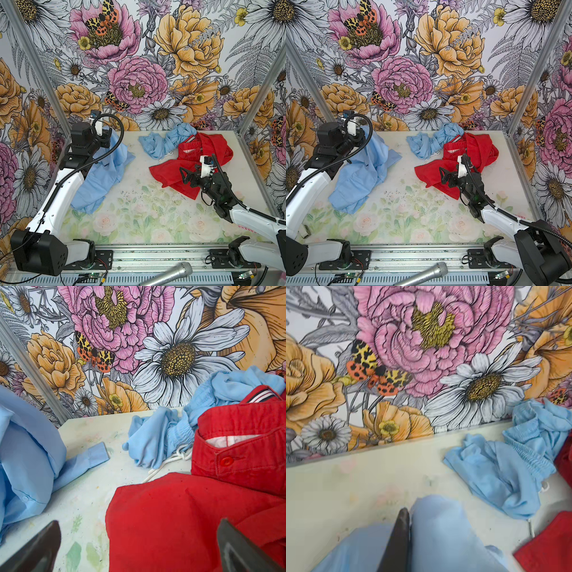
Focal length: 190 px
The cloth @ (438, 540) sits 23mm from the gripper's fingertips.
